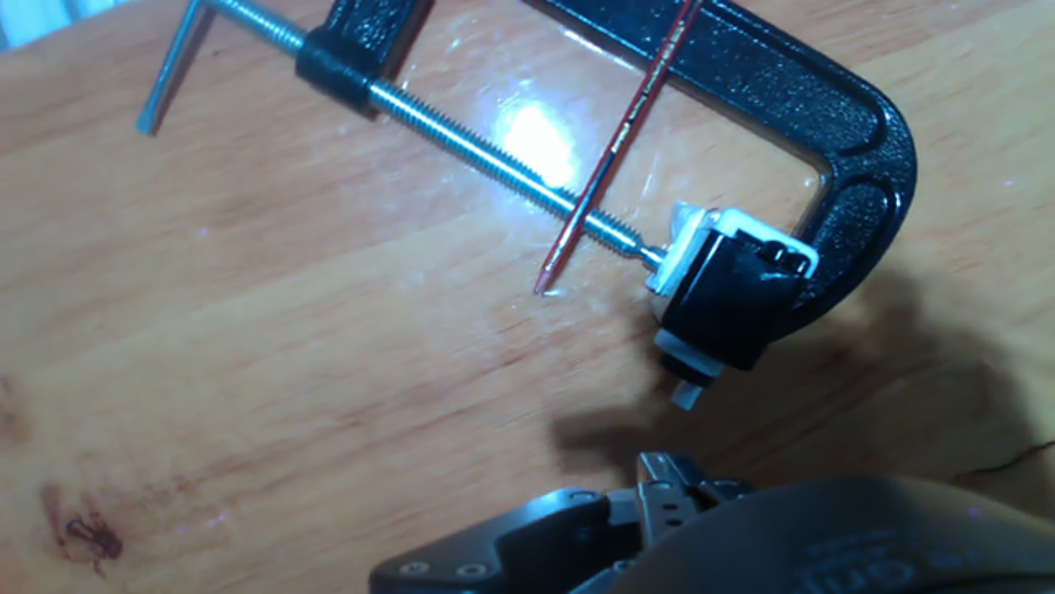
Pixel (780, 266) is 0.088 meters above the table.
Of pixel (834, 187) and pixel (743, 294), pixel (834, 187) is lower.
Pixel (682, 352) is 0.073 meters above the table.
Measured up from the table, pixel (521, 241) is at 0.000 meters.
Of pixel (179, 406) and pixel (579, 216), pixel (579, 216) is higher.
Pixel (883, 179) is 0.016 meters above the table.
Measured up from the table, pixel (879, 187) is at 0.015 meters.
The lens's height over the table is 0.395 meters.
